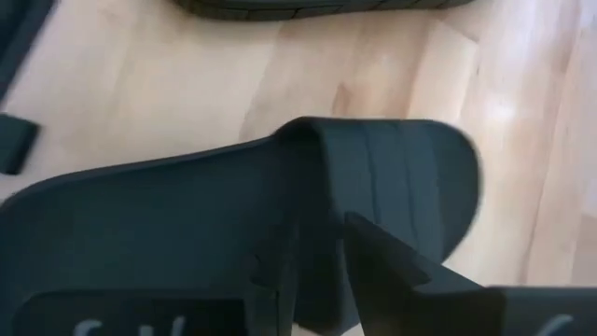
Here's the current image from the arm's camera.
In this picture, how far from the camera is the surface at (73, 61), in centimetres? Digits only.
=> 14.3
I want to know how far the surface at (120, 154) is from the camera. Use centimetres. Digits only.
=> 14.5
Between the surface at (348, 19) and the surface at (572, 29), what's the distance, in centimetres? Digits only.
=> 21.0
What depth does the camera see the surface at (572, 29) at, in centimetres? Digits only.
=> 25.1
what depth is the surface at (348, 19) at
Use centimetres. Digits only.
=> 18.9
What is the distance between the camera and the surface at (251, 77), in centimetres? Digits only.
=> 16.7
